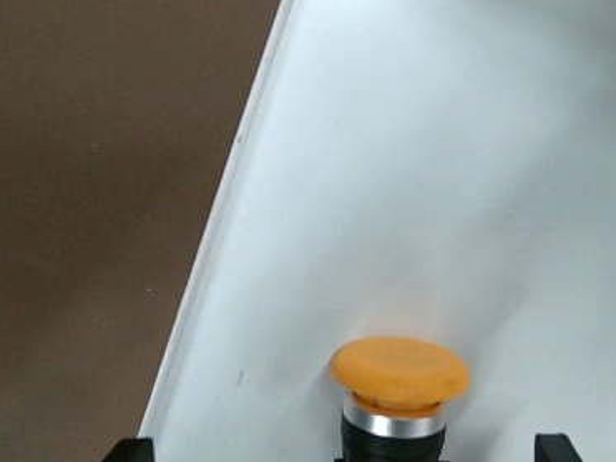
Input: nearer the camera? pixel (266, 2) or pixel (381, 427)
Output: pixel (381, 427)
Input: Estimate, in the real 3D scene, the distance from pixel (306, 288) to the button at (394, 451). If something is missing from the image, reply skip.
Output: 2.1 inches
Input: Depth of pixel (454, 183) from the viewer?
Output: 7.4 inches
